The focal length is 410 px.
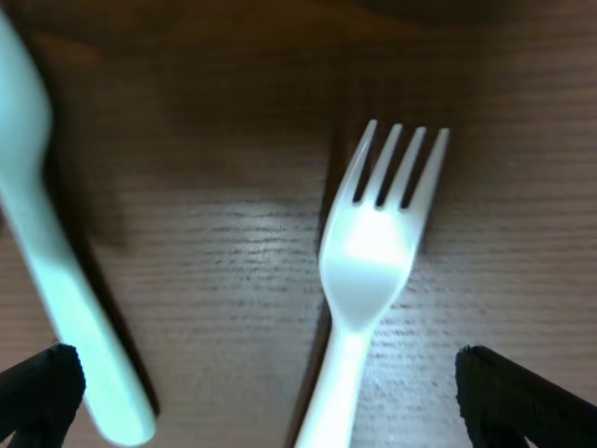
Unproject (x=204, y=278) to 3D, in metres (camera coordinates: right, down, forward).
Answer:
(-0.029, 0.016, 0.120)

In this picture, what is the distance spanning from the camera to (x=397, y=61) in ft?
0.316

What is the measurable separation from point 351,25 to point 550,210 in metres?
0.071

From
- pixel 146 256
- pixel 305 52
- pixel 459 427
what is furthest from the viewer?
pixel 459 427

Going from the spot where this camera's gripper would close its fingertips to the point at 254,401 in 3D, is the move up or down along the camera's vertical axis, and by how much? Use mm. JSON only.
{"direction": "down", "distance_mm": 28}

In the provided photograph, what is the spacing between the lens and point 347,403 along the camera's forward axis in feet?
0.448

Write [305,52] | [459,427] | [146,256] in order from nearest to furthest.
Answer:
[305,52]
[146,256]
[459,427]

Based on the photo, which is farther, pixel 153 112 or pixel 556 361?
pixel 556 361

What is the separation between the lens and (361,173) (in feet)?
0.347

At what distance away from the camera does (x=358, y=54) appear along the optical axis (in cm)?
9.6

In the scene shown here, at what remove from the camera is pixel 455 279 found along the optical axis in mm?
120

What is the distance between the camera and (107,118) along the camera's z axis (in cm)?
10.1

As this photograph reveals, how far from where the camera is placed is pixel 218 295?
0.402 ft

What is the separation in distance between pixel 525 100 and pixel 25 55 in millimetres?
121

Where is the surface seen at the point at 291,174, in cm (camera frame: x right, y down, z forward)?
(-0.2, -1.3, 10.7)

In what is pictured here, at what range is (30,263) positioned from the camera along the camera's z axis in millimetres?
109

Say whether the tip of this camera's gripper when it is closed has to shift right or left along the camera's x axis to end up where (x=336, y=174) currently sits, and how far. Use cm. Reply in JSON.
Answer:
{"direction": "right", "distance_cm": 1.9}

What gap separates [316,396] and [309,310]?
0.109ft

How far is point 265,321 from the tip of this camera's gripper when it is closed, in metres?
0.032

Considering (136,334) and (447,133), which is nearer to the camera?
(447,133)

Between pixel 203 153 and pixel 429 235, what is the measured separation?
0.215 feet

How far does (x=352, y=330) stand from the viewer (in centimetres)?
12.2

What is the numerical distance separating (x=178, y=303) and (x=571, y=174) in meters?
0.114

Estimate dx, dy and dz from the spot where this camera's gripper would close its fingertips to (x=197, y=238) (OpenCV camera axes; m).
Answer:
(-0.020, -0.030, 0.020)

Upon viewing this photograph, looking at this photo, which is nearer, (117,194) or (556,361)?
(117,194)

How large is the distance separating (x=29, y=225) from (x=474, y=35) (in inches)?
4.83

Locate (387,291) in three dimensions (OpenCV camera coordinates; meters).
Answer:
(0.024, 0.019, 0.115)
